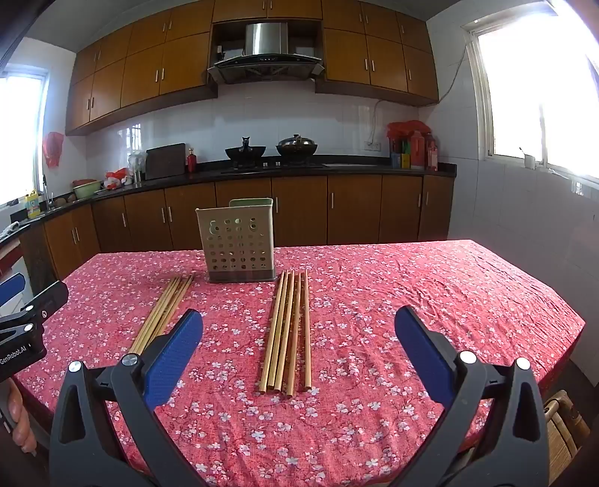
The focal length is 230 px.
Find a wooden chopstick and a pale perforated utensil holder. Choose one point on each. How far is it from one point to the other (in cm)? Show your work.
Wooden chopstick: pixel (277, 301), depth ~ 34.6 cm
Pale perforated utensil holder: pixel (236, 234), depth ~ 37.8 cm
Gap in the image plane ~ 12.7 cm
Depth gap = 37.8 - 34.6 = 3.2 cm
Total distance = sqrt(gap in the image plane**2 + depth gap**2) = sqrt(12.7**2 + 3.2**2) = 13.1 cm
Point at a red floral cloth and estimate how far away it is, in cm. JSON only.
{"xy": [367, 415], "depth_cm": 16.9}
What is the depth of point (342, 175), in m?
1.499
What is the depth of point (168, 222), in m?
1.435
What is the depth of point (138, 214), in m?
1.376
